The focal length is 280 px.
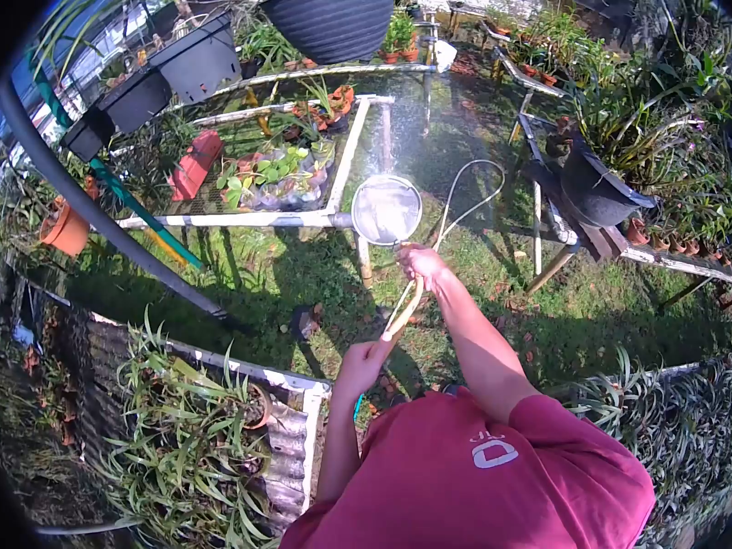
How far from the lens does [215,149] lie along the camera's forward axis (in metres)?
1.403

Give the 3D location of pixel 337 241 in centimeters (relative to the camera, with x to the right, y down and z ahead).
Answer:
(-17.6, -20.6, 173.8)

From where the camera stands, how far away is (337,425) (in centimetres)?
40.9

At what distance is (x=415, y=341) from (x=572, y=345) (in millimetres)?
977

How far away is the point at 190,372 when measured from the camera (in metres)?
0.627

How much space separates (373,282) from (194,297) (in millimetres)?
968

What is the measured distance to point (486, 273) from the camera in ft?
5.183

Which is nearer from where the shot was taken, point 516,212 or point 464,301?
point 464,301

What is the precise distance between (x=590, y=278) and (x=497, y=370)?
1.714 m

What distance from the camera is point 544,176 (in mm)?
1053

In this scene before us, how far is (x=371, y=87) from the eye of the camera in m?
2.215

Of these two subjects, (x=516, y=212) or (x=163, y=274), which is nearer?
(x=163, y=274)

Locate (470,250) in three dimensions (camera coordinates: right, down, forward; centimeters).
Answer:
(63.9, -15.0, 164.0)

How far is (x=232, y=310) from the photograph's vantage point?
1628 mm

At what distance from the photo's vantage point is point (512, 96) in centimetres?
229.9

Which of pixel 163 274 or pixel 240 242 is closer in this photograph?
pixel 163 274

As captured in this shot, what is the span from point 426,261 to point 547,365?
4.302 ft

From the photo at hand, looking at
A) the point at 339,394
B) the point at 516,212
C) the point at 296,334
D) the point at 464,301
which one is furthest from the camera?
the point at 516,212

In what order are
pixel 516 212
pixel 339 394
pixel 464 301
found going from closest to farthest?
pixel 339 394
pixel 464 301
pixel 516 212

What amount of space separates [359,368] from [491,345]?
0.217 meters

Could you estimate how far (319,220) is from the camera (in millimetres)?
1105

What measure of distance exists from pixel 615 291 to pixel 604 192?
125.3cm

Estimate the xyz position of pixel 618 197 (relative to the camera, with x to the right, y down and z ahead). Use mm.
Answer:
(868, -279, 655)
